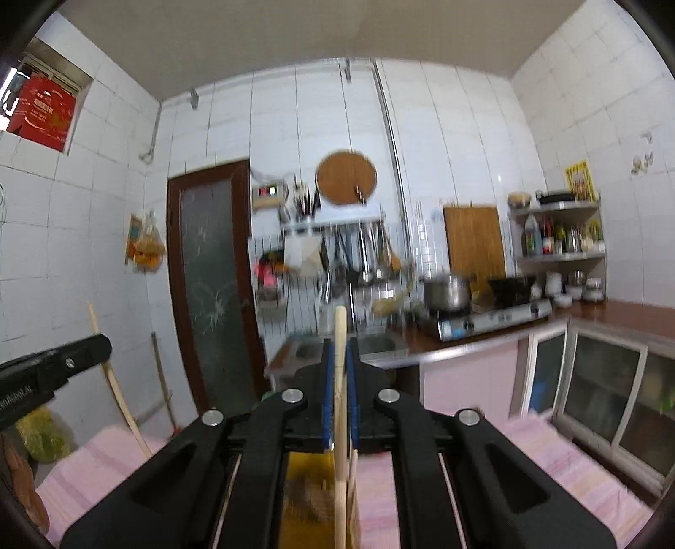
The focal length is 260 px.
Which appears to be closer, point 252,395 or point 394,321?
point 394,321

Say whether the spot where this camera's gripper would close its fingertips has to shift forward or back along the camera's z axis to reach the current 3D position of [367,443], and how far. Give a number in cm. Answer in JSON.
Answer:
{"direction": "back", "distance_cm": 6.6}

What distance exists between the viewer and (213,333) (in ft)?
5.039

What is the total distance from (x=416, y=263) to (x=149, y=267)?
1748 millimetres

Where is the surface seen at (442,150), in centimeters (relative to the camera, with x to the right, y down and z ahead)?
(70.0, -85.0, 149.9)

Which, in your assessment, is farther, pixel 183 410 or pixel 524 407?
pixel 183 410

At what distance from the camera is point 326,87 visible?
147.1cm

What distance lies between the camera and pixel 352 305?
1.431 m

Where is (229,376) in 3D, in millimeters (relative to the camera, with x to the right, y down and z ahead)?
(-729, 664, 1548)

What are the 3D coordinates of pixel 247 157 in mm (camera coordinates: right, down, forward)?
(-584, -773, 1479)

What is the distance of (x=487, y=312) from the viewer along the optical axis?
1.060 metres

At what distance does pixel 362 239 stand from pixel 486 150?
1.181 meters

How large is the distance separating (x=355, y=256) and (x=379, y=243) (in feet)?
0.525

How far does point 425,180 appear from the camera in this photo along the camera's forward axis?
1.501 metres

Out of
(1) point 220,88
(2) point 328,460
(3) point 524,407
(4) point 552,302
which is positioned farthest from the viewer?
(1) point 220,88

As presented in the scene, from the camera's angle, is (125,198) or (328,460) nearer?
(328,460)

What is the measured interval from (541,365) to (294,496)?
4.346 feet

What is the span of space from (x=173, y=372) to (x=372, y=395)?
1995 mm

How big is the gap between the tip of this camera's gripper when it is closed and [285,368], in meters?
0.902

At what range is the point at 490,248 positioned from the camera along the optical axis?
1.487 metres

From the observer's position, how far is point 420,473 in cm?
4.4

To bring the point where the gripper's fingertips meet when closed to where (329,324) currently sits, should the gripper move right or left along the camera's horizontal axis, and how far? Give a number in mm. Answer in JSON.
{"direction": "left", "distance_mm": 50}

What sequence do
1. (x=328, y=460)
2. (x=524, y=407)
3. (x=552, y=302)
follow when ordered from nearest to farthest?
(x=328, y=460) < (x=524, y=407) < (x=552, y=302)

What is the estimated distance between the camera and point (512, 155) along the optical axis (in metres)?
1.507

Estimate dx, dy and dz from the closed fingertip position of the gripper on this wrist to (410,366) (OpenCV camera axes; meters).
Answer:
(0.297, 0.334, 0.878)

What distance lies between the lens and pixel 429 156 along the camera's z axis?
149.8cm

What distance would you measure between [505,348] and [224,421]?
1290 mm
